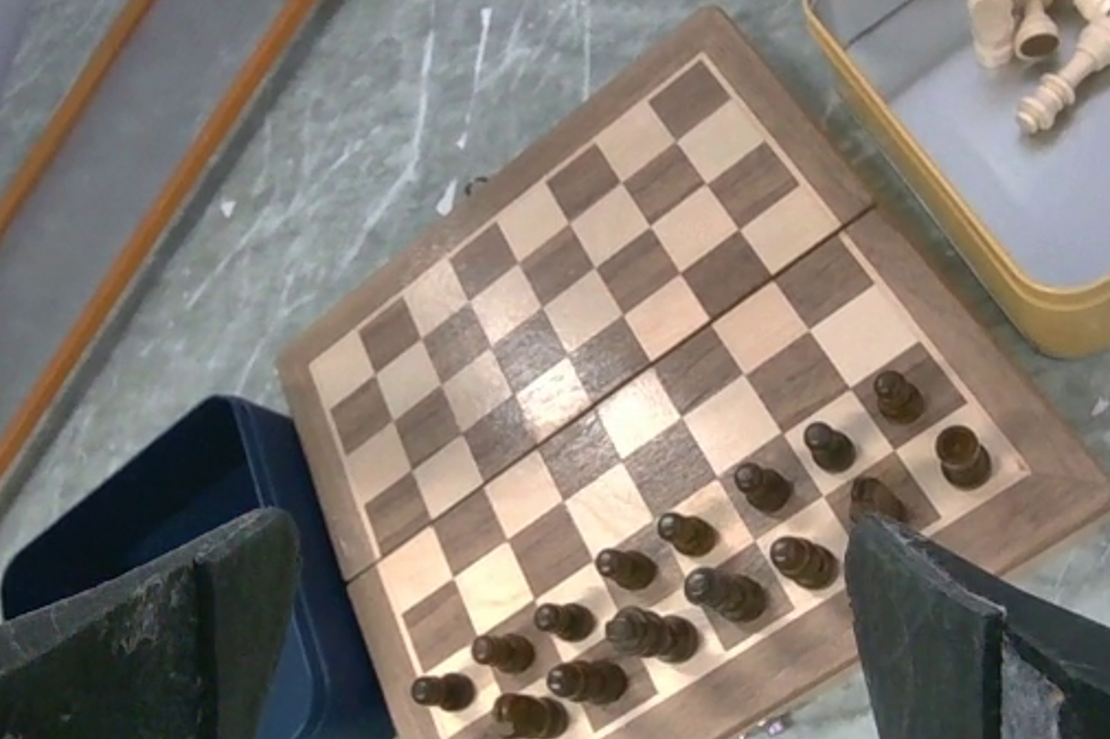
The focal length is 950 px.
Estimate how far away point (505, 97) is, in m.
0.523
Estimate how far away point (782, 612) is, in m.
0.348
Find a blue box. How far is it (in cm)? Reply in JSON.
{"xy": [218, 468], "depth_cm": 52.1}
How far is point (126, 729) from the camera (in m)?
0.100
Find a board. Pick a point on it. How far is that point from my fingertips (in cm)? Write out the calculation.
Where the fingertips would meet: pixel (570, 538), depth ~ 14.9 cm
Board: pixel (755, 362), depth ~ 38.1 cm
Ahead = object depth - fingertip depth = 38.1 - 14.9 = 23.2 cm
Right of the fingertips ~ 6.5 cm
Down from the fingertips ~ -4.1 cm
Distance = sqrt(ahead**2 + right**2 + down**2) = sqrt(23.2**2 + 6.5**2 + (-4.1)**2) = 24.4 cm
